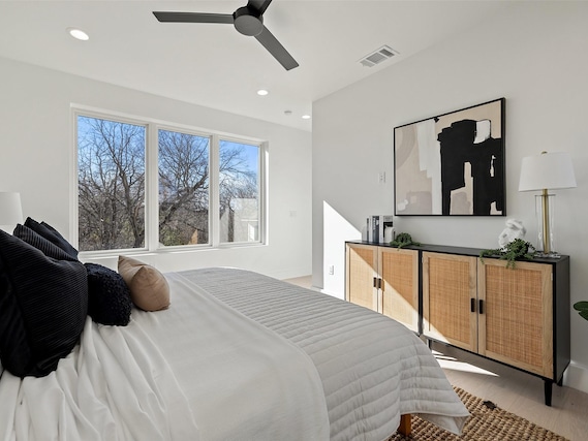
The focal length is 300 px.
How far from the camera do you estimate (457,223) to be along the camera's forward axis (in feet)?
8.91

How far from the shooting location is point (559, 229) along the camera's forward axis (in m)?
2.17

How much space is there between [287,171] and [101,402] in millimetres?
4749

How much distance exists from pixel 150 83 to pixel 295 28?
1.92 meters

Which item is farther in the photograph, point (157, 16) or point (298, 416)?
point (157, 16)

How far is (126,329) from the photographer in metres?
1.13

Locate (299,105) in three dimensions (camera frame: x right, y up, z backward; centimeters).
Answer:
(6, 162, -428)

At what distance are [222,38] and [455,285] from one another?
9.17 ft

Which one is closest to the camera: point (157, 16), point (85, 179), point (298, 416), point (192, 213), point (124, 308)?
point (298, 416)

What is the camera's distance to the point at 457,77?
8.94 feet

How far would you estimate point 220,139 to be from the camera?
465cm

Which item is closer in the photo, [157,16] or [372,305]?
[157,16]

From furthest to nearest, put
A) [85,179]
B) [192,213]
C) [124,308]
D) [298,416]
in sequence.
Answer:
[192,213] → [85,179] → [124,308] → [298,416]

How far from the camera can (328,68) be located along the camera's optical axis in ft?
10.5

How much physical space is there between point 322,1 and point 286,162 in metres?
3.13

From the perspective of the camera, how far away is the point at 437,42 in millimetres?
2837

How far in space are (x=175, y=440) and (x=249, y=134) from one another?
4.51 metres

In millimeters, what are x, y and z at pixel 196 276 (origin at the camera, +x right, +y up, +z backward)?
(-726, -415, -2207)

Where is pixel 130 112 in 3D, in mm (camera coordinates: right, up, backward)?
(-2015, 1334, -3619)

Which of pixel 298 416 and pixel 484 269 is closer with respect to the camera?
pixel 298 416

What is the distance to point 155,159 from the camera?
13.0 feet

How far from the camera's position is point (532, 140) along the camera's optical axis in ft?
7.53

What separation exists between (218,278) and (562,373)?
7.58ft
